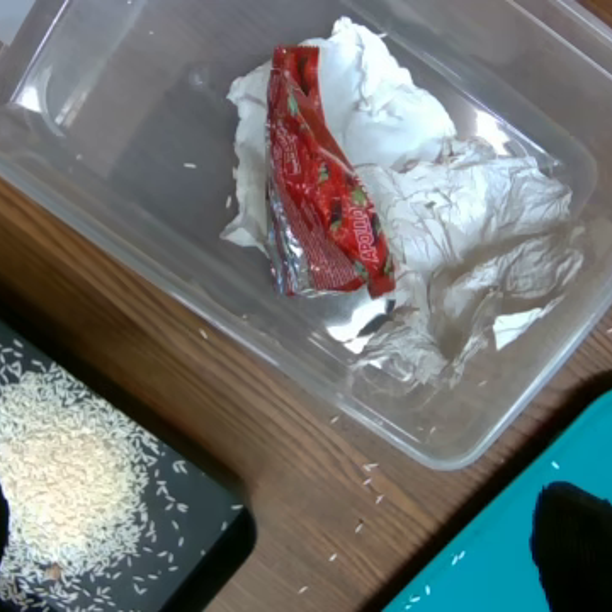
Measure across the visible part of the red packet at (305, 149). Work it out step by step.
Physical span ≈ 12.1 cm
Endpoints: (282, 46), (337, 292)
Span in pixels = √((337 − 282)² + (292 − 46)²) = 252 px
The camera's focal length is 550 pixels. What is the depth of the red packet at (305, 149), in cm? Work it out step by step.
Depth = focal length × physical span ÷ span in pixels = 550 × 12.1 ÷ 252 = 26.4 cm
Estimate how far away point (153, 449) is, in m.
0.34
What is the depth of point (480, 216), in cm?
30.1
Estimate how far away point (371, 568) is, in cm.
35.4
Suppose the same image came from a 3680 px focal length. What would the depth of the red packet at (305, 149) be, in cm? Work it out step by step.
Depth = focal length × physical span ÷ span in pixels = 3680 × 12.1 ÷ 252 = 176.7 cm
